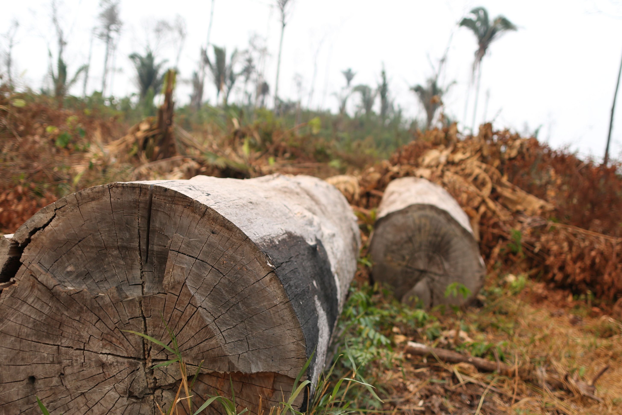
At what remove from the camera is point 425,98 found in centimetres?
1826

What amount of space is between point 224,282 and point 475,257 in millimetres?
2800

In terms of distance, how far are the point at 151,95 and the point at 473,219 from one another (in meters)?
16.7

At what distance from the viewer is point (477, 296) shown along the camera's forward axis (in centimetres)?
372

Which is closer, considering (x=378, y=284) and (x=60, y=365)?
(x=60, y=365)

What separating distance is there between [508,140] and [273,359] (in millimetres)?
6129

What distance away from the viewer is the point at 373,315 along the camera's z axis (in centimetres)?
298

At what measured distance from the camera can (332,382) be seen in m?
2.15

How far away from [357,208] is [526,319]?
2.31m

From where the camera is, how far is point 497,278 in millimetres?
4417

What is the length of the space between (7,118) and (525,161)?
7.39m

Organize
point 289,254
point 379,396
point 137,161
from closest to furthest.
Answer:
point 289,254 → point 379,396 → point 137,161

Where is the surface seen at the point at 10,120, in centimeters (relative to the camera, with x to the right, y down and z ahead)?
(-386, -113, 530)

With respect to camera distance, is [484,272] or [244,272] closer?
[244,272]

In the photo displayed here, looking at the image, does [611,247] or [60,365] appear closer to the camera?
[60,365]

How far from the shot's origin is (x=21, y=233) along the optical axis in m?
1.29

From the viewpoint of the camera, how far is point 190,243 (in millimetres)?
1250

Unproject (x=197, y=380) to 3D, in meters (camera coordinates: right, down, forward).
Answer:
(-0.36, 0.56, 1.29)

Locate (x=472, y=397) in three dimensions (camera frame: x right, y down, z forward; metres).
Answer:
(1.03, 1.20, 2.36)

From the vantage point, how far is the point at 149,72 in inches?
881

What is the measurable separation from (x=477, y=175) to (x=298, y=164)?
3.23 m

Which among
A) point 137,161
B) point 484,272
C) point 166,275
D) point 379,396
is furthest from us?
point 137,161

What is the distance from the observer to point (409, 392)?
2.33 m
